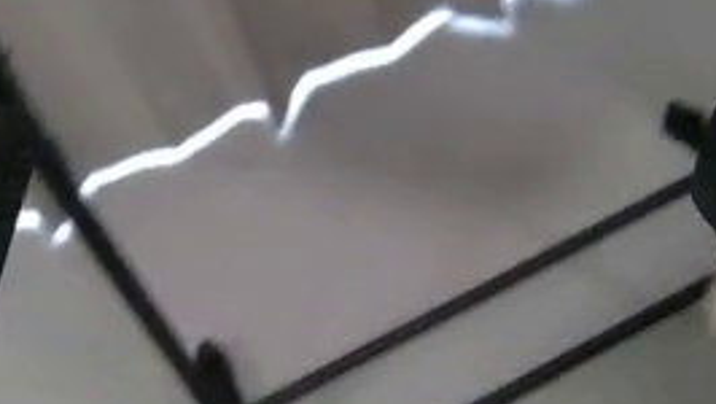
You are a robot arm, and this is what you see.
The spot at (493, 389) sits 102.7 cm from the camera.
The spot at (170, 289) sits 127.4 cm from the camera.
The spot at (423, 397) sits 104.2 cm from the camera.
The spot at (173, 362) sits 85.2 cm from the camera.
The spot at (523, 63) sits 144.8 cm from the camera.
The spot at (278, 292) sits 122.0 cm from the camera.
